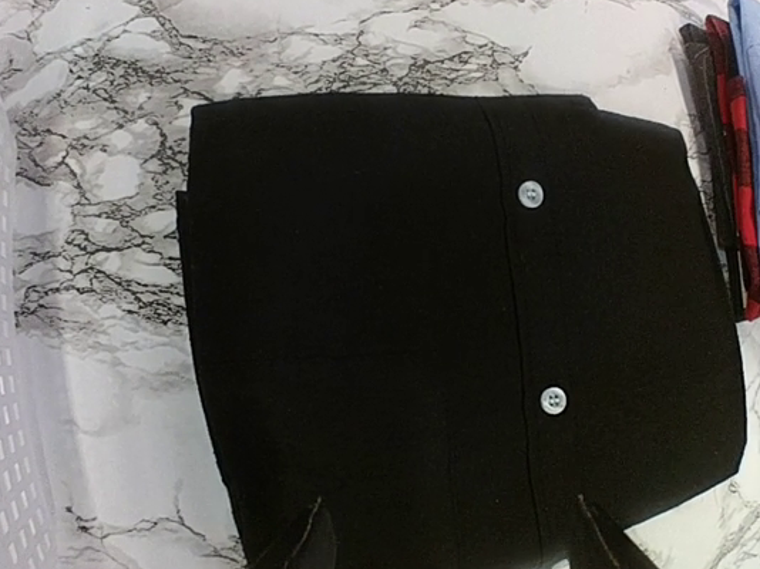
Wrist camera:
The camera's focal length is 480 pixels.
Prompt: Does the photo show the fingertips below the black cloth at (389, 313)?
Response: Yes.

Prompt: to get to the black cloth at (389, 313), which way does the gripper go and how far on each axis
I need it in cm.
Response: I'd say 2.2cm to the left, 0.4cm up and 9.1cm forward.

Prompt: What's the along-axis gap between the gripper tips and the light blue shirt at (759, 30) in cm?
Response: That'd be 24.6cm.

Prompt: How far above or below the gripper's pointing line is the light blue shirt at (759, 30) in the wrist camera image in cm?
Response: Target offset 14.0cm up.

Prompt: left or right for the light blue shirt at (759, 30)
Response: Hmm, right.

